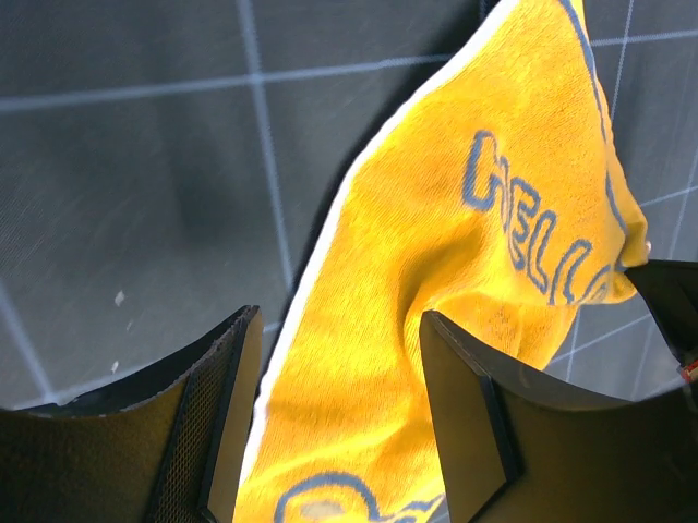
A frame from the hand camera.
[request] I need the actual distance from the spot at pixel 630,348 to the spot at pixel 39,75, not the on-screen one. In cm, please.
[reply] Around 44.4 cm.
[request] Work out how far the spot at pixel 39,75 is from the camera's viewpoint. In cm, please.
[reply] Around 13.3 cm.
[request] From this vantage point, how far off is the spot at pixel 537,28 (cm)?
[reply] Around 19.1 cm.
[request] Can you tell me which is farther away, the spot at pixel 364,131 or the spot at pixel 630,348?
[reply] The spot at pixel 630,348.
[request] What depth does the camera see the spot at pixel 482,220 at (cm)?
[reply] Around 21.3 cm.
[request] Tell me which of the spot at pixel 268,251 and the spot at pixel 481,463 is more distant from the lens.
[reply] The spot at pixel 268,251.
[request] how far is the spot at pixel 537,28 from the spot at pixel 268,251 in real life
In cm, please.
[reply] Around 15.7 cm.
